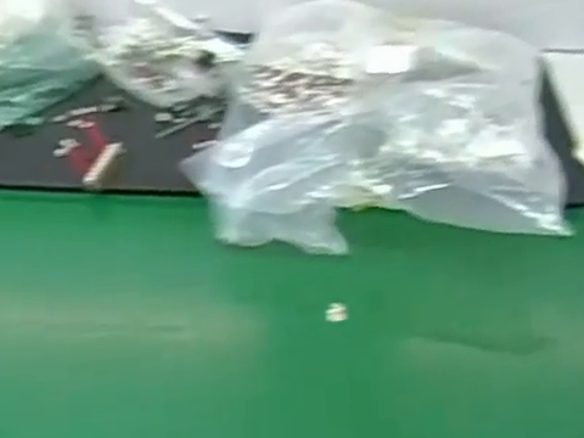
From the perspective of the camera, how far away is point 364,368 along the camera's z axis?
0.85 metres

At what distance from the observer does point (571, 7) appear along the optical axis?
1.32 metres

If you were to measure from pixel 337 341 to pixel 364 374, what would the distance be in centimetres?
4.6

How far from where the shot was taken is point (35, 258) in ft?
3.19

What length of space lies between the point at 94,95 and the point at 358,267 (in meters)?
0.34

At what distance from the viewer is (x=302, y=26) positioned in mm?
899

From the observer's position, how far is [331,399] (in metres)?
0.87

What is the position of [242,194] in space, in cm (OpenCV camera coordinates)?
(-3.9, -2.0, 69.0)

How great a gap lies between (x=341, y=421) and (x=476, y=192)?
0.31 m

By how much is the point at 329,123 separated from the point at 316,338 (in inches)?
10.49

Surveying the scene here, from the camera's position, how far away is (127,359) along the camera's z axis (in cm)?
96.8

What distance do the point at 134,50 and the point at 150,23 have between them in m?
0.08

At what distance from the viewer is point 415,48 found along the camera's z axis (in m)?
0.81

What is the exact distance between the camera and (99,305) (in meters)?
0.97

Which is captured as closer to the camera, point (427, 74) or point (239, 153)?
point (239, 153)

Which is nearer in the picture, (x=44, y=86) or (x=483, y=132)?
(x=483, y=132)

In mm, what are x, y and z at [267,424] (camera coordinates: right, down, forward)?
(-26, 214, 898)

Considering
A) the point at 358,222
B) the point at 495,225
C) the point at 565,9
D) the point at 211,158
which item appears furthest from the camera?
the point at 565,9

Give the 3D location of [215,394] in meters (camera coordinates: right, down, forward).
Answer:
(-0.082, 0.189, 0.927)

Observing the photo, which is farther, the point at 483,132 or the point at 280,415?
the point at 280,415

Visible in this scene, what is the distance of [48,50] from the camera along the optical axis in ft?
2.91

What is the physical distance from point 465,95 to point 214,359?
0.39 m

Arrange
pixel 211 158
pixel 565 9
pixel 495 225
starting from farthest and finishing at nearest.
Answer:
pixel 565 9 → pixel 211 158 → pixel 495 225
